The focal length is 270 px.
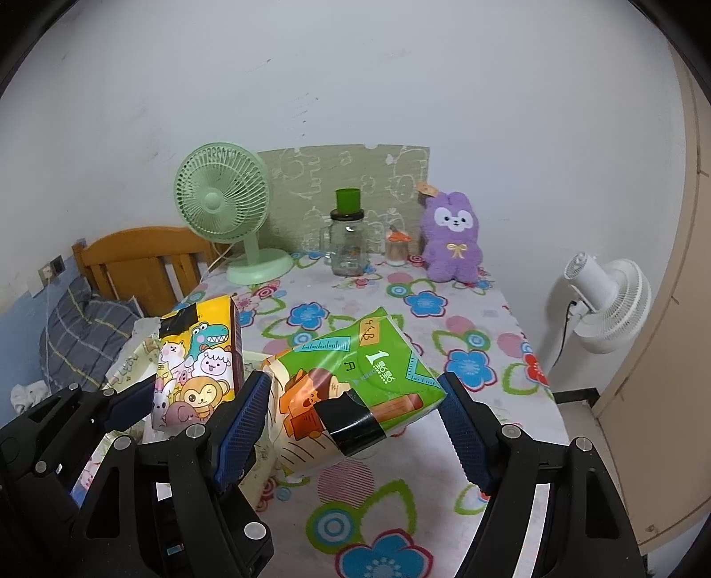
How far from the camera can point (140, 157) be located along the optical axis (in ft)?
1.94

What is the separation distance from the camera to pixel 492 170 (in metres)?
0.56

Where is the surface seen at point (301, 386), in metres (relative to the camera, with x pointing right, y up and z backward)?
(-0.021, -0.034, -0.110)

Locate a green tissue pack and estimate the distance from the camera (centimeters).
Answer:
(356, 378), 10.8 centimeters

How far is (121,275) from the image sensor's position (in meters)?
0.82

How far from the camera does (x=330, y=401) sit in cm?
10.3

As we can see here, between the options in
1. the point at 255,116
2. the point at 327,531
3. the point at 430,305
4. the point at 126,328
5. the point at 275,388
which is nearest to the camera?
the point at 275,388

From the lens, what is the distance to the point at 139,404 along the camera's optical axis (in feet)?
0.34

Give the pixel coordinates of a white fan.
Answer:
(609, 298)

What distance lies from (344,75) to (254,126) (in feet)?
0.85

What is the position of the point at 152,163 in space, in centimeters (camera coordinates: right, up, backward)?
(-63.8, 44.7, -60.7)

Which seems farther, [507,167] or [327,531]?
[507,167]

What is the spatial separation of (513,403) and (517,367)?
7.2 cm

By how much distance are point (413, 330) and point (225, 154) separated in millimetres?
460

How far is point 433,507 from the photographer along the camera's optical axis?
207 millimetres

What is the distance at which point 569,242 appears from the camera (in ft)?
2.01

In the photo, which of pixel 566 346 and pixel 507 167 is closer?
pixel 507 167

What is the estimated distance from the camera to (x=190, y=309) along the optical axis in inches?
5.50

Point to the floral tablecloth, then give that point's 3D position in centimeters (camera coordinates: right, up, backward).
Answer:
[445, 329], at (15.3, -4.2, -43.9)

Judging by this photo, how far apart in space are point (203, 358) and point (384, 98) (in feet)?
2.12
